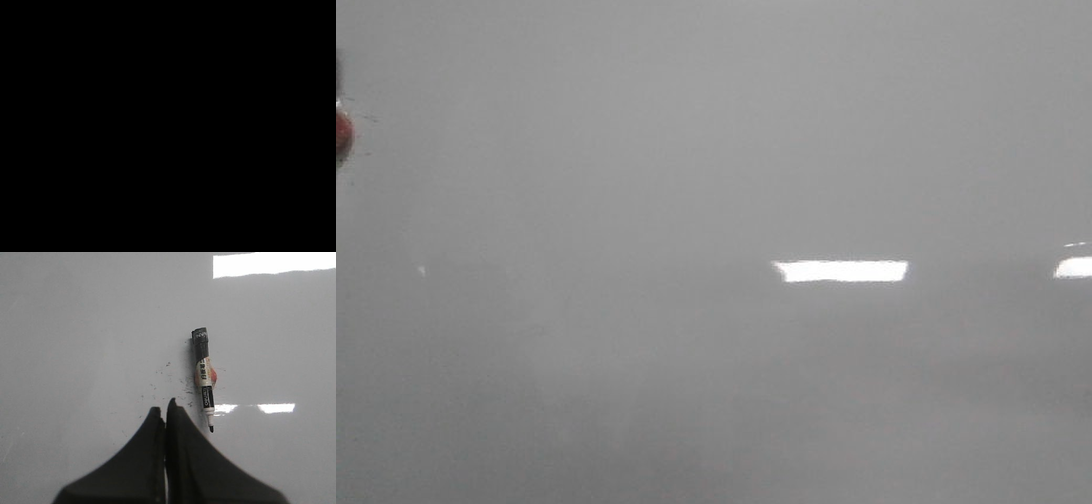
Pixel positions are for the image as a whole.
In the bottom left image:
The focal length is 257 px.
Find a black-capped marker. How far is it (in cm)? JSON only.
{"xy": [204, 375], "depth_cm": 33.3}
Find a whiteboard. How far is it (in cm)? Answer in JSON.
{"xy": [79, 330], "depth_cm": 38.6}
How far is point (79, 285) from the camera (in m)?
0.405
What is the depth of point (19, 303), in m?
0.403
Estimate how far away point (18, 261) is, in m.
0.423
